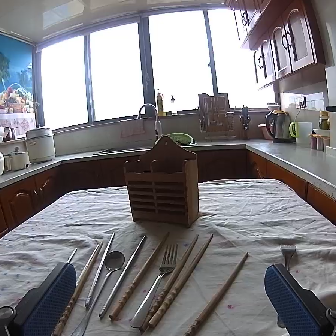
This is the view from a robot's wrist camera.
- Camera-wise, the spoon at (114, 259) or the wooden slatted utensil holder at (162, 189), which is closer?
A. the wooden slatted utensil holder
B. the spoon
- B
- please estimate depth for the cloth-covered table at (257, 225)
A. 30.3 inches
B. 17.7 inches
- B
